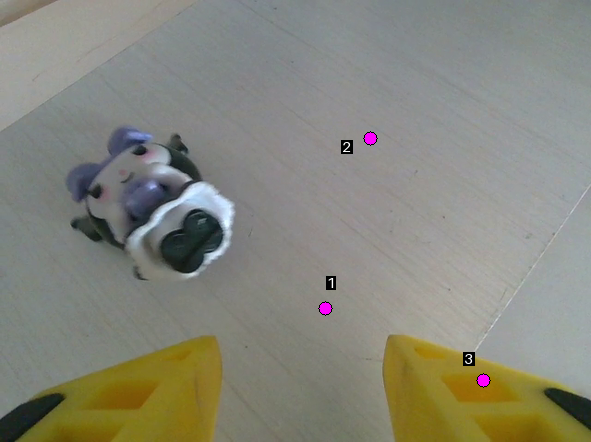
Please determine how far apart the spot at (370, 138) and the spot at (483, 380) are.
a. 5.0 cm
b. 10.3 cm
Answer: b.
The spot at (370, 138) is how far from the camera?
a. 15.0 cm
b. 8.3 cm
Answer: a.
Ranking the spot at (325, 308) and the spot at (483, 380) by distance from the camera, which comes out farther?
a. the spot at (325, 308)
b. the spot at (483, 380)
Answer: a.
